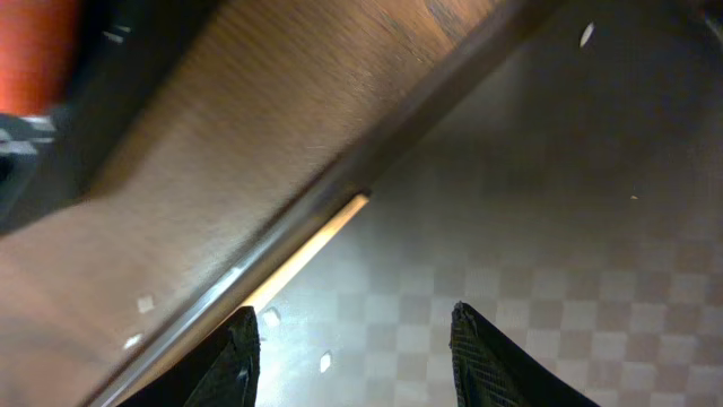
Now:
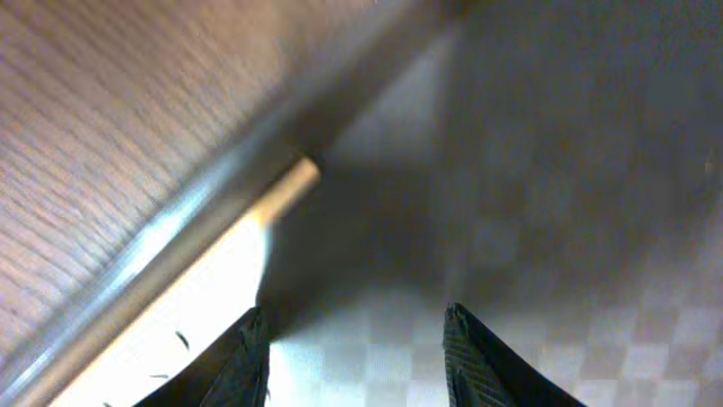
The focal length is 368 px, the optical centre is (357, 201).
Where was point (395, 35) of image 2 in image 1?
[415, 119]
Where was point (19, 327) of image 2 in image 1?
[171, 304]
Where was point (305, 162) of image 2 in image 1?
[359, 197]
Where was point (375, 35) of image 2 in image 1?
[402, 119]
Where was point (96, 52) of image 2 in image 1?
[236, 133]
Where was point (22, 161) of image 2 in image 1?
[187, 196]
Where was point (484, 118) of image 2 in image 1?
[473, 168]
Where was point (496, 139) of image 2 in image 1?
[483, 182]
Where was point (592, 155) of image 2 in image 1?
[550, 192]
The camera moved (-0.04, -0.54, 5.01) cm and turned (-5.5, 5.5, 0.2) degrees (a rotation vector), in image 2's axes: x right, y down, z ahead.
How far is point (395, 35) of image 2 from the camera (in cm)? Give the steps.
Same point in image 1: (415, 119)
Lens distortion: small
Corrected for the turn = (415, 119) rotated by (5.5, -5.5, -0.2) degrees = (380, 82)
Parallax in y = 82 − 35 = 47 px
Pixels from centre = 82 − 201 = -119 px
Depth = (focal length × move down − pixels from centre × move ahead) ÷ parallax = (368 × (-0.54) − (-119) × 5.01) ÷ 47 = (-198.72 − (-596.19)) ÷ 47 = 397.47 ÷ 47 = 8.5 cm
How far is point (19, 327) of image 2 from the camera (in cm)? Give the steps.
Same point in image 1: (171, 304)
Lens distortion: small
Corrected for the turn = (171, 304) rotated by (5.5, -5.5, -0.2) degrees = (129, 272)
Parallax in x = 129 − 19 = 110 px
Pixels from centre = 129 − 357 = -228 px
Depth = (focal length × move right − pixels from centre × move ahead) ÷ parallax = (368 × (-0.04) − (-228) × 5.01) ÷ 110 = (-14.72 − (-1142.28)) ÷ 110 = 1127.56 ÷ 110 = 10.3 cm
